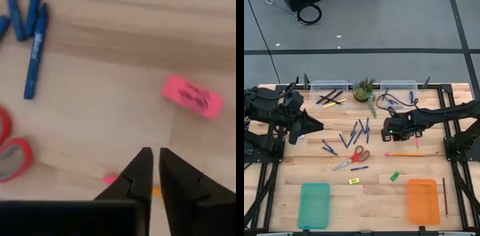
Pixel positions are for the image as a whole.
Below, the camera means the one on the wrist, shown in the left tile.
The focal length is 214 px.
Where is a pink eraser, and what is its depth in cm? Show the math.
Location: (193, 96)
Edge pixels: (164, 84), (220, 110)
Apparent span = sqrt((220 - 164)^2 + (110 - 84)^2) = 62 px
Actual span: about 5.1 cm
Depth = focal length * actual span / apparent span = 214 * 5.1 / 62 = 17.6 cm
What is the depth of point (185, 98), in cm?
18.1
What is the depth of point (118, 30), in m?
0.182
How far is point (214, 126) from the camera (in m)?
0.180
